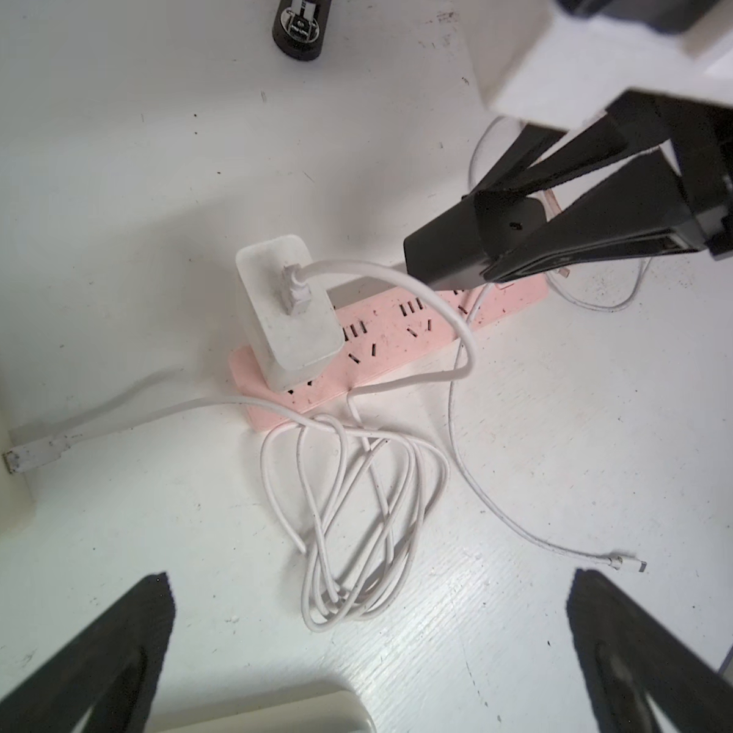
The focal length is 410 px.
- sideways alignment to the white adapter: left: 3 cm
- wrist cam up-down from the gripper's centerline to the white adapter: up: 2 cm
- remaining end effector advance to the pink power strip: 17 cm
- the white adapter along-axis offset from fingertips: 10 cm
